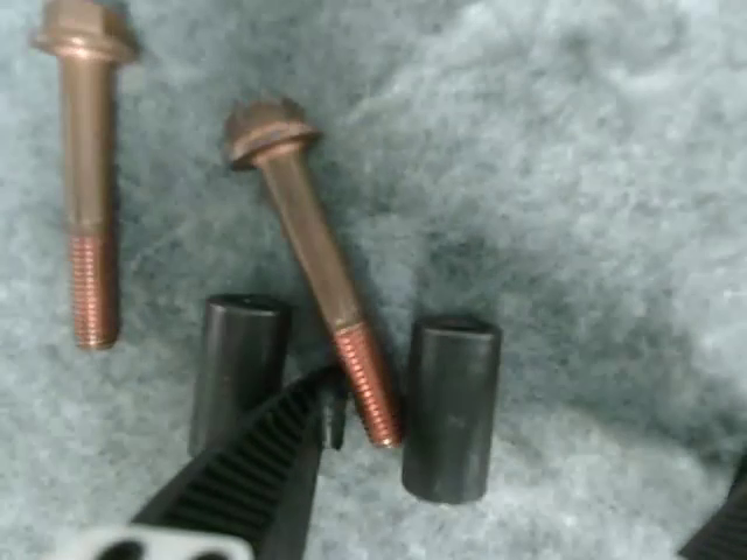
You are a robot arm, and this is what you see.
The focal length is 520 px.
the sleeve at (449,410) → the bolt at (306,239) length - 4.5 centimetres
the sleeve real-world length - 3.8 centimetres
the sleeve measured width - 1.8 centimetres
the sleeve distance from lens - 10.3 centimetres
